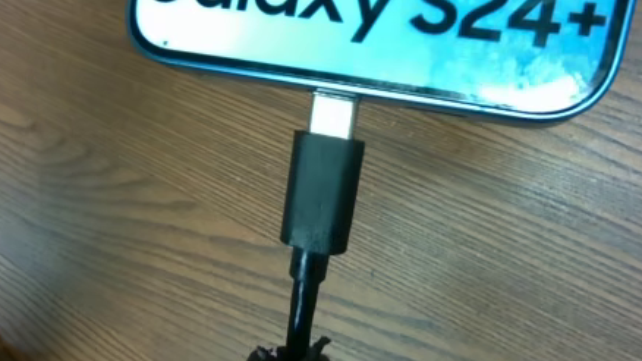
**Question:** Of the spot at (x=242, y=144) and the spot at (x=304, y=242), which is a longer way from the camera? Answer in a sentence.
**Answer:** I think the spot at (x=242, y=144).

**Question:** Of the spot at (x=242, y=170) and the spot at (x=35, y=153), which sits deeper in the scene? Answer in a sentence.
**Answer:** It's the spot at (x=35, y=153).

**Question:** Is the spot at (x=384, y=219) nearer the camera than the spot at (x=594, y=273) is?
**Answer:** No

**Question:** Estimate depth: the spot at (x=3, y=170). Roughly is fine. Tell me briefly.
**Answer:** About 409 mm.

